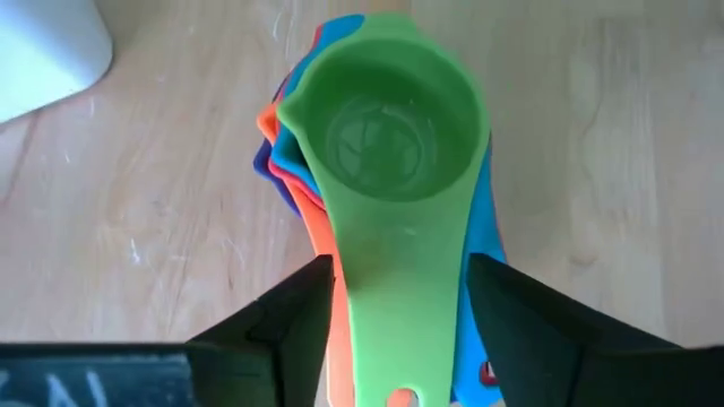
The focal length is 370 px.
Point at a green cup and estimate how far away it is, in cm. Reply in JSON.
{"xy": [382, 113], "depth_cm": 13.7}
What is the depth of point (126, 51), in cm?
19.9
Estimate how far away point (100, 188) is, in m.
0.181
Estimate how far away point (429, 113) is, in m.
0.134
